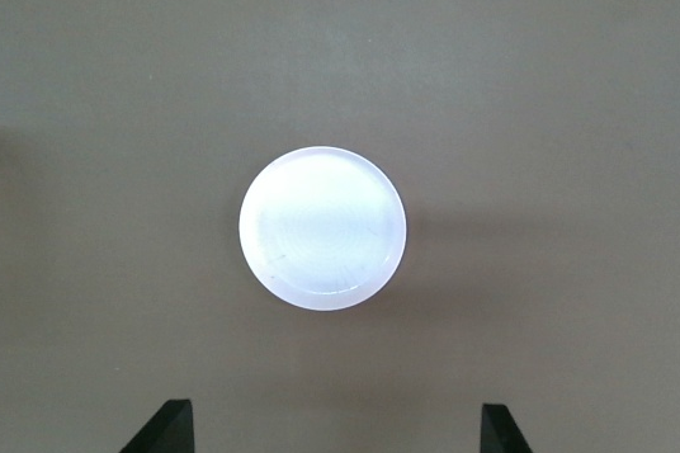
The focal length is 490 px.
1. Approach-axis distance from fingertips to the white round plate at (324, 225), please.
40.1 cm
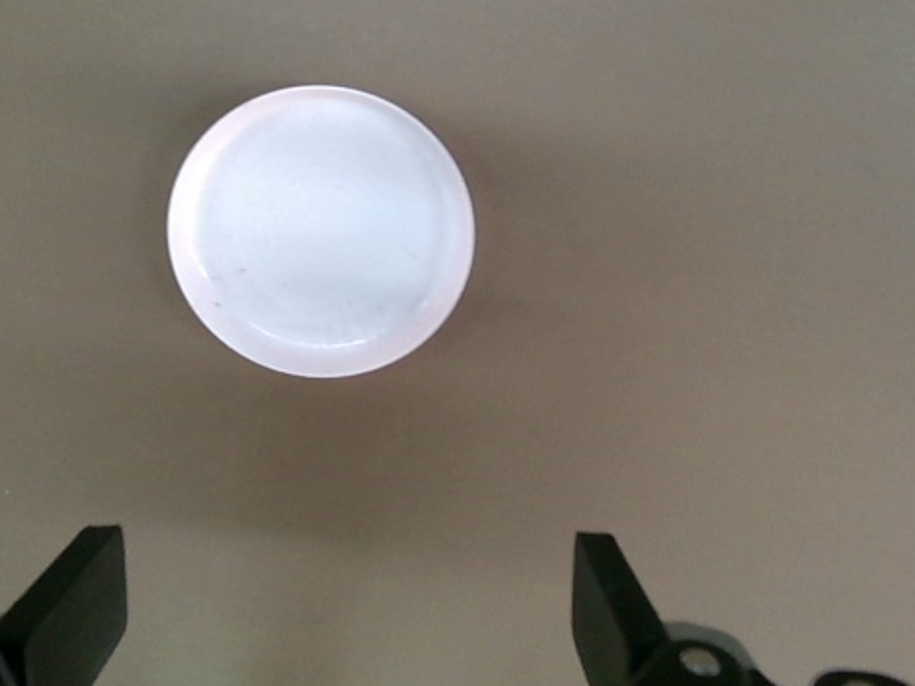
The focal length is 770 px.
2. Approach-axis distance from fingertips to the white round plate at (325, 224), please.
32.4 cm
